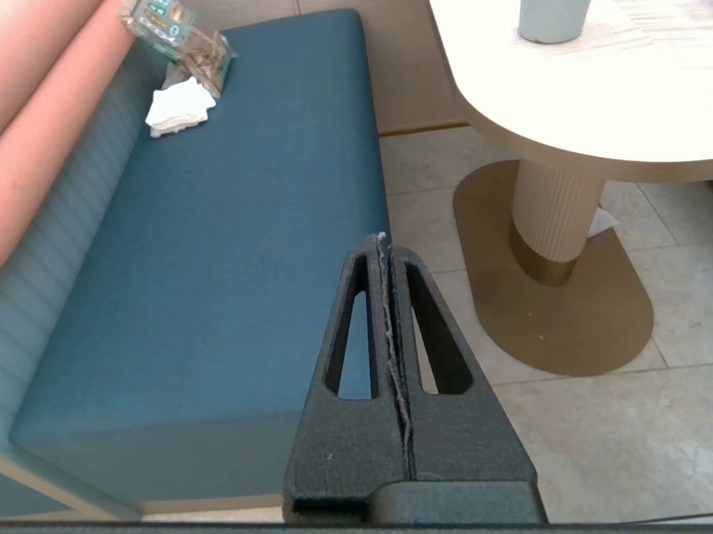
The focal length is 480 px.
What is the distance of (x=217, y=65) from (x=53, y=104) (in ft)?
1.61

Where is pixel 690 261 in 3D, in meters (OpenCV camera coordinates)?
(0.813, -0.013, 1.209)

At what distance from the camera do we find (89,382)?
1.962ft

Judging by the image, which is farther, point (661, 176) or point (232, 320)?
point (232, 320)

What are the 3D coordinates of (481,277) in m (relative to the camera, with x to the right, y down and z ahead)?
(0.304, 0.024, 1.196)

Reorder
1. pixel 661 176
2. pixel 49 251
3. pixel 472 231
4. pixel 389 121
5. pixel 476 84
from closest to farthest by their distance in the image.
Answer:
pixel 661 176 → pixel 476 84 → pixel 49 251 → pixel 472 231 → pixel 389 121

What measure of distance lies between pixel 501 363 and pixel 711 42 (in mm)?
727

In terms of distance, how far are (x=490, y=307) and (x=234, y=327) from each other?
0.69 metres

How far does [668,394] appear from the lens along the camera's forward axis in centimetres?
97.4

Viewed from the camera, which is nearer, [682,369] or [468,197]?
[682,369]

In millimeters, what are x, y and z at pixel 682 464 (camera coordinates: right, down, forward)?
(586, 356, 883)

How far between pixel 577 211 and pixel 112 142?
0.94 m

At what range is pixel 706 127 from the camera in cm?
37.5

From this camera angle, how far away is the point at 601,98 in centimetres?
41.5

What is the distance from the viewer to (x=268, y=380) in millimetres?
574

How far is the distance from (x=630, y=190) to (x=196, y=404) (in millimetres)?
1317

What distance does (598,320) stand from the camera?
108.1 centimetres

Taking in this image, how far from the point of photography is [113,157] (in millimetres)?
909

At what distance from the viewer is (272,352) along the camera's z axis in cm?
60.0

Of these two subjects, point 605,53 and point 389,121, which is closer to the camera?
point 605,53

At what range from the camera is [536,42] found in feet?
1.60

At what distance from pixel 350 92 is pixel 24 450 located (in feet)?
2.77

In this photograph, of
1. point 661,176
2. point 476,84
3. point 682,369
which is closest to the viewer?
point 661,176
